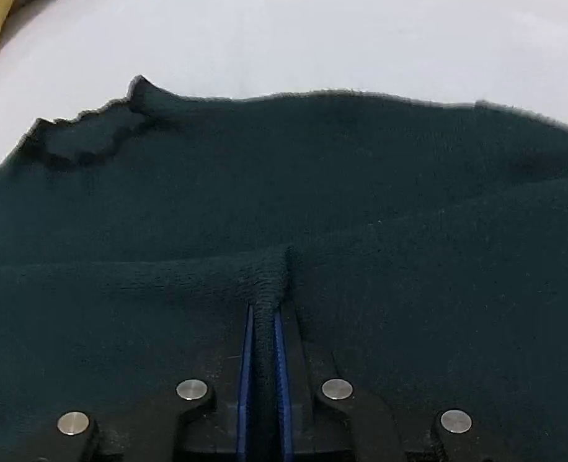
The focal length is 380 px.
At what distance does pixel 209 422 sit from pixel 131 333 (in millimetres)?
74

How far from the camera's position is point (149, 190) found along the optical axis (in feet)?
0.59

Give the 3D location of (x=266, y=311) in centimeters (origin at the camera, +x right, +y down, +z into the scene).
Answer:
(-0.6, 2.7, 12.6)

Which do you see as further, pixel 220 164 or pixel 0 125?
pixel 0 125

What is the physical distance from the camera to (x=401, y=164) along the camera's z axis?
0.16 meters

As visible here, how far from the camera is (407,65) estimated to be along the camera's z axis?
0.17m

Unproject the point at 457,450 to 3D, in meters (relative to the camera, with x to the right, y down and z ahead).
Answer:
(0.036, 0.045, 0.064)

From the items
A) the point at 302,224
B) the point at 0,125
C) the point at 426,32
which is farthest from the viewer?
the point at 0,125

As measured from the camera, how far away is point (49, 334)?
143mm

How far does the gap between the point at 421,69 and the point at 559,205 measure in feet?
0.31

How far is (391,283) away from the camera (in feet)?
0.43

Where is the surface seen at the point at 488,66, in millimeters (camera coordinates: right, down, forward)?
(106, -82, 161)

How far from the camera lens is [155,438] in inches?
2.55

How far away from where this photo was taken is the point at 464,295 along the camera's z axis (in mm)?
121

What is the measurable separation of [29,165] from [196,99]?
12.5 cm

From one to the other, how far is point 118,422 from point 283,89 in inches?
6.43

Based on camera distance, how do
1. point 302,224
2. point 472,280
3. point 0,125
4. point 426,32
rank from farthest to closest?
point 0,125
point 426,32
point 302,224
point 472,280

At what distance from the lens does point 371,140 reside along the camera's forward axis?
0.551ft

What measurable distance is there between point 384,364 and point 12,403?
0.16 meters

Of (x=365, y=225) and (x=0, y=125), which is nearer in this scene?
(x=365, y=225)

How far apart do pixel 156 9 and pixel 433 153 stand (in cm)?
26.8

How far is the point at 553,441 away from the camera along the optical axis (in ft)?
0.29
